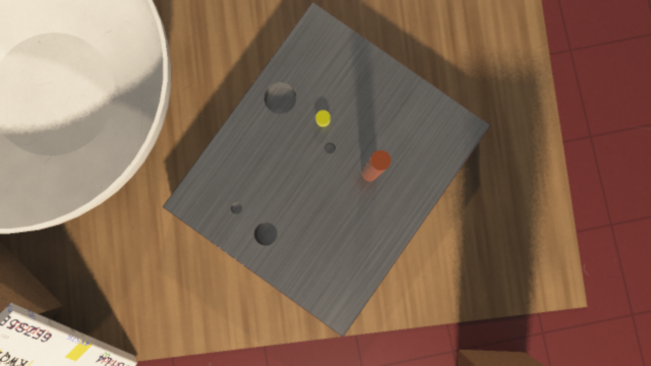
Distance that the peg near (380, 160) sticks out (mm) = 57
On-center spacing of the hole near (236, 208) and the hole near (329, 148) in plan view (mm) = 55
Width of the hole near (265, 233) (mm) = 11
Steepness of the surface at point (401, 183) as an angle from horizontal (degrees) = 0
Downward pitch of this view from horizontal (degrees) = 86
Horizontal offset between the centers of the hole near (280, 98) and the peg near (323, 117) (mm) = 24
